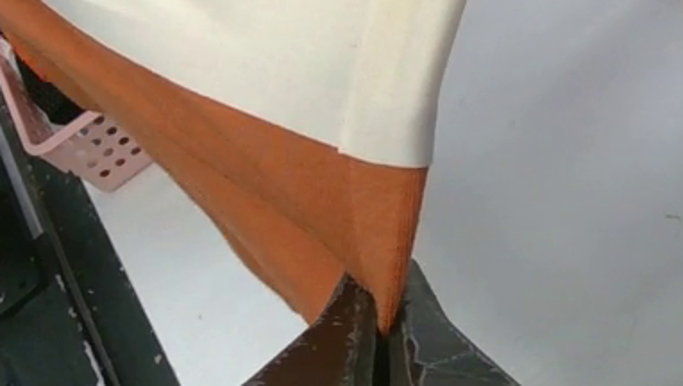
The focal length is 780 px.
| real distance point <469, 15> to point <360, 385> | 527 millimetres. |
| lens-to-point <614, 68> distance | 508 millimetres. |
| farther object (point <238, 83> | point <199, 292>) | Point <199, 292>. |
